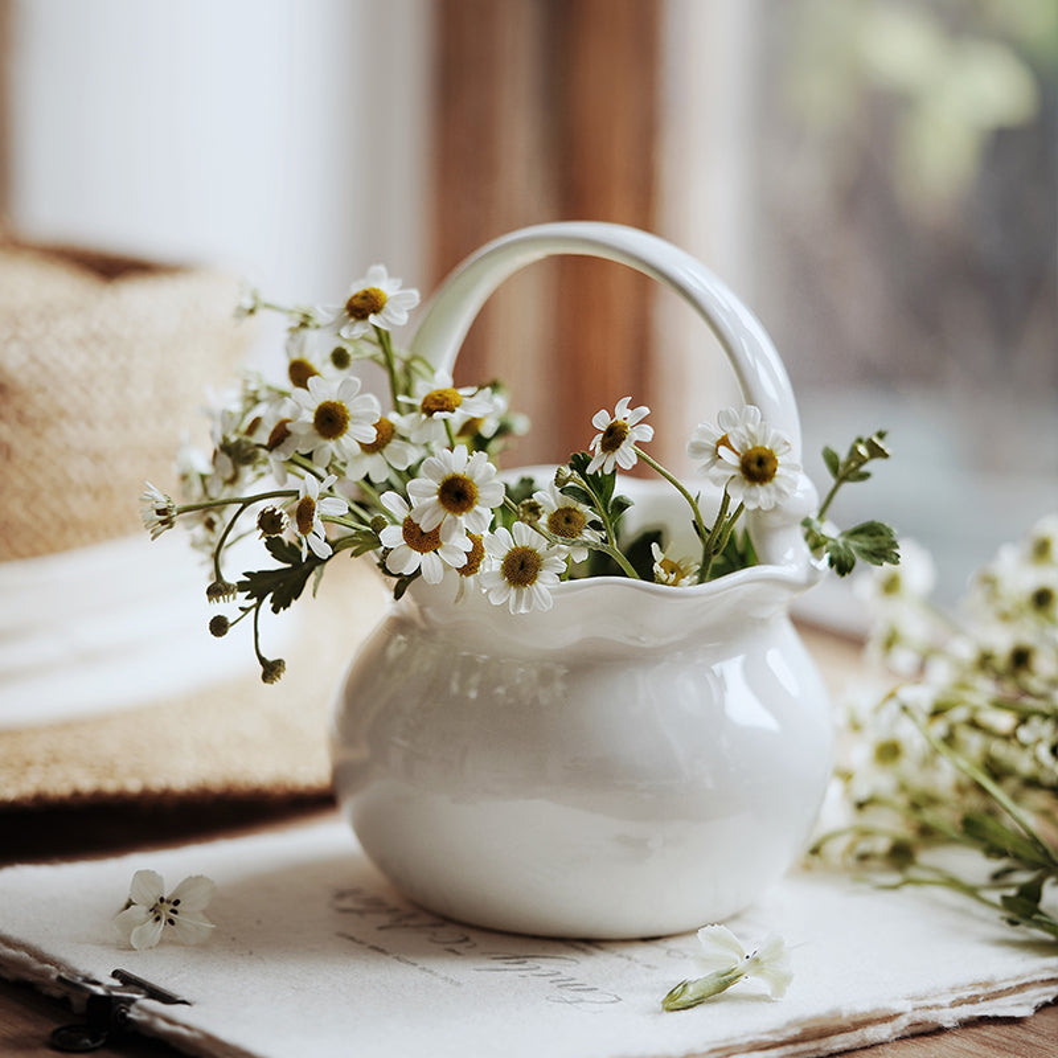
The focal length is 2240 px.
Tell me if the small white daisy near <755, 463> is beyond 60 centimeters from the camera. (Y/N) N.
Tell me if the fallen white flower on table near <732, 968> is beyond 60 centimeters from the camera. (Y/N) N.
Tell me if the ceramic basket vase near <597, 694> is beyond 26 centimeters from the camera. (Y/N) Y.
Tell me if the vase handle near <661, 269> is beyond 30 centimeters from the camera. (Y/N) Y.
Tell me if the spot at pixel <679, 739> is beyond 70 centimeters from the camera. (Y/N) N.
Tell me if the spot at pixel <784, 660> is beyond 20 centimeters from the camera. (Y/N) Y.
